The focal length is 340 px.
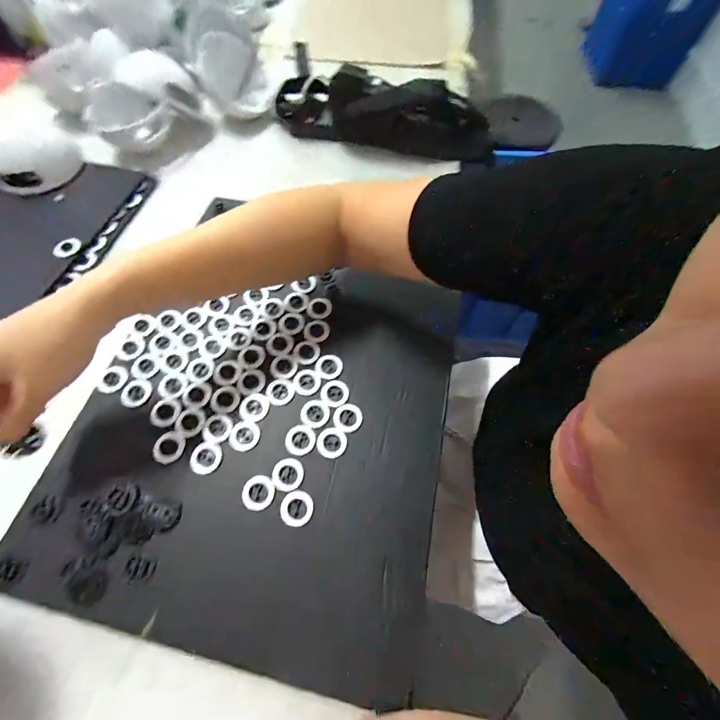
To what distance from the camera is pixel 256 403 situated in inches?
13.90

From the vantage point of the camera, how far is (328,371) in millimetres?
374

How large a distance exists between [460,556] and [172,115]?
30.06 inches

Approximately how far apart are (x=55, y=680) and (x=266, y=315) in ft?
1.145

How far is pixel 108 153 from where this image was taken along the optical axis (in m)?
0.501

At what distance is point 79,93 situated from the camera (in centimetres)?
49.0

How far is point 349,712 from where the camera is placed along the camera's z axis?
0.836 feet

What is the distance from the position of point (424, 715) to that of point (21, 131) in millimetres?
844

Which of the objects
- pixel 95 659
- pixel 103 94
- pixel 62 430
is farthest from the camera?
pixel 103 94

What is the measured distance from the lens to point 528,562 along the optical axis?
1.321ft

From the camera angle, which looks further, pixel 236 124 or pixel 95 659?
pixel 236 124

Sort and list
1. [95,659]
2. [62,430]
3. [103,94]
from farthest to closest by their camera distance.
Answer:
[103,94] → [62,430] → [95,659]

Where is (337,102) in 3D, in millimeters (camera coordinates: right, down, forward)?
(-36, -408, 545)

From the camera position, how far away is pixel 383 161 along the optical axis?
0.576 meters

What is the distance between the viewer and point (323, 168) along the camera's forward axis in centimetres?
60.8

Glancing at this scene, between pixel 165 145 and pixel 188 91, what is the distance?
0.085 meters

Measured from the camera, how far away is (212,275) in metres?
0.313

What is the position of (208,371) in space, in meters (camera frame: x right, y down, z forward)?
(-0.162, 0.012, 0.368)

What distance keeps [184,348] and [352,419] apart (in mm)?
203

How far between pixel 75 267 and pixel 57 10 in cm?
44.7

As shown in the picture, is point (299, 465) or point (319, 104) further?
point (319, 104)

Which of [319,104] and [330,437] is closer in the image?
[330,437]

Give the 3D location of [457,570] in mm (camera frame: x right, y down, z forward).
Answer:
(130, 280, 457)
